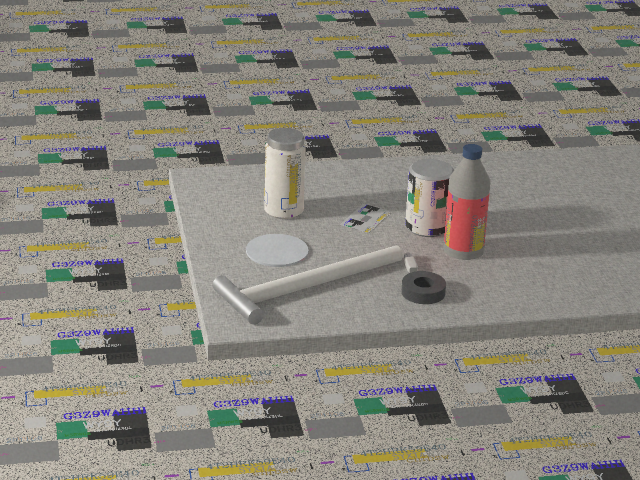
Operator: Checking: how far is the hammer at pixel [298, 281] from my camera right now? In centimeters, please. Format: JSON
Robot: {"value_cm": 245}
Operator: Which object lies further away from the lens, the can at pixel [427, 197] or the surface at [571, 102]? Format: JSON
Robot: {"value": "surface at [571, 102]"}
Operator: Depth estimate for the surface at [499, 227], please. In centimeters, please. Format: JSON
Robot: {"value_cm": 266}
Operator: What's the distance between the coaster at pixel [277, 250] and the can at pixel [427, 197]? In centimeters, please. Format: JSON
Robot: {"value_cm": 26}
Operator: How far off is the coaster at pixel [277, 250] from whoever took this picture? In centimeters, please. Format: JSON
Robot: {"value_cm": 256}
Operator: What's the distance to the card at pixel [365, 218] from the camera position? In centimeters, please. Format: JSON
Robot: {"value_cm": 267}
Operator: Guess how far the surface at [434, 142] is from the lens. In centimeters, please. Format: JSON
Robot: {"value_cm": 476}
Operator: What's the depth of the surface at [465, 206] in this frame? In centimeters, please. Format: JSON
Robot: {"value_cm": 252}
